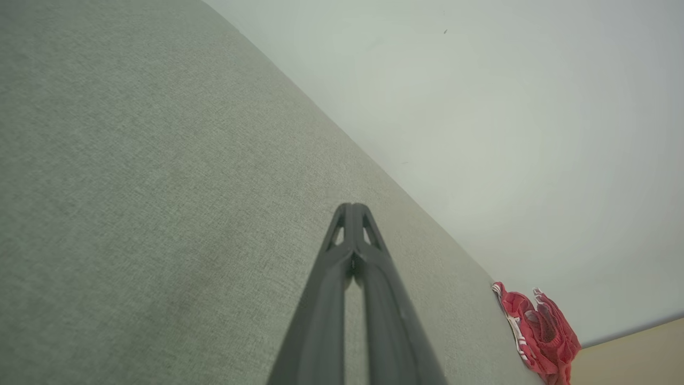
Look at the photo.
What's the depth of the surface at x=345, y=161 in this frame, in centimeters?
37.1
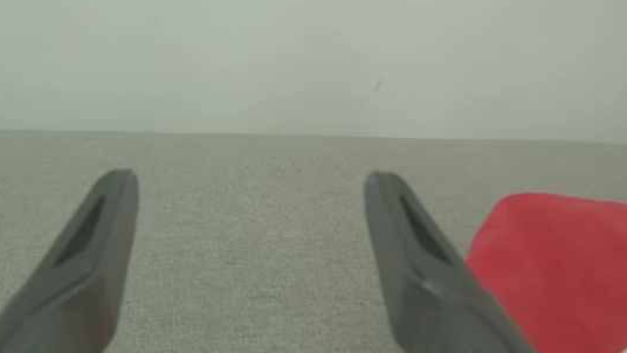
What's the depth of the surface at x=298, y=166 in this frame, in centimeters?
44.8
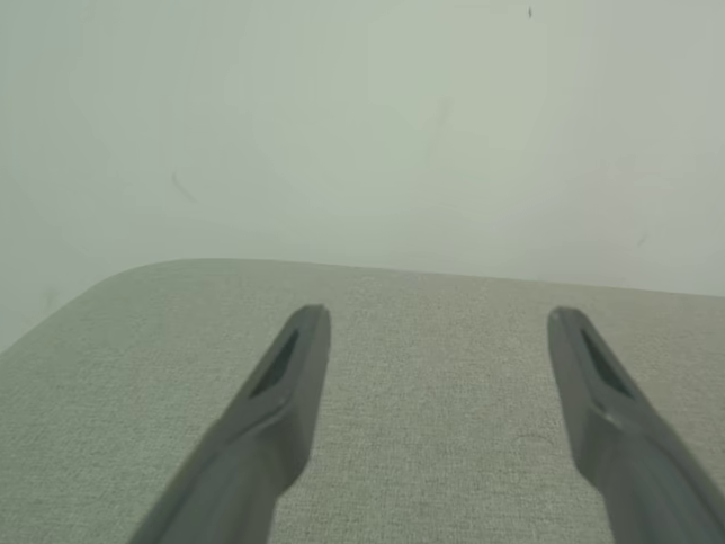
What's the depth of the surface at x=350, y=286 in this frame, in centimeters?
47.6
